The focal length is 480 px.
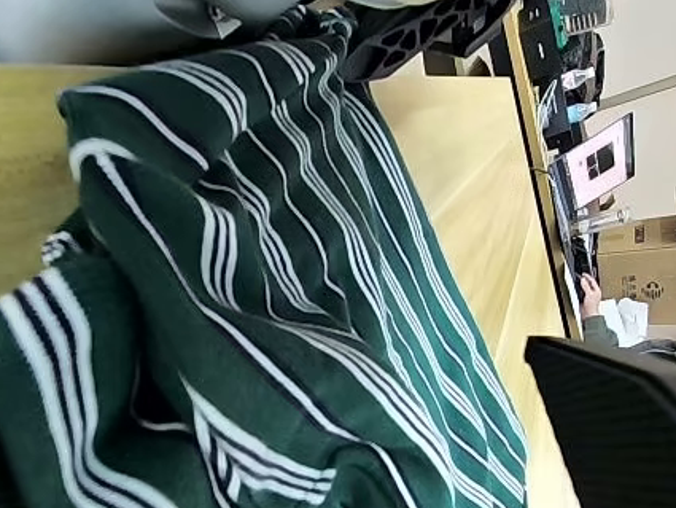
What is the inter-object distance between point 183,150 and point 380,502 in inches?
3.70

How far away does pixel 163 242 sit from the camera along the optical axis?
0.091m

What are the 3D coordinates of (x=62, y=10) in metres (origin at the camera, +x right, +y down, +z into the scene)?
(-0.065, -0.057, 0.116)

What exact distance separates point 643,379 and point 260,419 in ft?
0.211

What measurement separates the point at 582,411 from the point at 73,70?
4.98 inches

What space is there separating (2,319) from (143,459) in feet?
0.115

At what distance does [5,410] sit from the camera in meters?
0.071

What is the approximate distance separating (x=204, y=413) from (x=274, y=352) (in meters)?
0.018

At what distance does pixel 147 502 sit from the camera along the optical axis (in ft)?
0.266

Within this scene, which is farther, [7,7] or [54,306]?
[7,7]

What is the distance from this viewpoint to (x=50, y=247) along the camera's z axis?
0.302 ft

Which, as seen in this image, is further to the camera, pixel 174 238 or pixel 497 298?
pixel 497 298

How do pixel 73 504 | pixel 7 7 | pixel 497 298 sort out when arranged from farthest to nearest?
pixel 497 298 > pixel 7 7 > pixel 73 504

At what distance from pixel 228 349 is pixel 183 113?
0.170 feet

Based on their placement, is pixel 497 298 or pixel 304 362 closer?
pixel 304 362

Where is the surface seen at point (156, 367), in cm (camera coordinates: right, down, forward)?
(-3.5, 2.2, 9.0)

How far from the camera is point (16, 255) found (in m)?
0.089

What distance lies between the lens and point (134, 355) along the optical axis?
0.088 meters

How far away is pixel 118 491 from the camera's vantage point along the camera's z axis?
80 mm

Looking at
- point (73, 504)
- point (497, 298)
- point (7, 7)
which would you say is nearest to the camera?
point (73, 504)

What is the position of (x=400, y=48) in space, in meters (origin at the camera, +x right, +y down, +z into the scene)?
(0.027, -0.092, 0.233)

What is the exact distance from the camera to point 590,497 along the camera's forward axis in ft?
0.251

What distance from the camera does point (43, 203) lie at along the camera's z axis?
0.316 ft
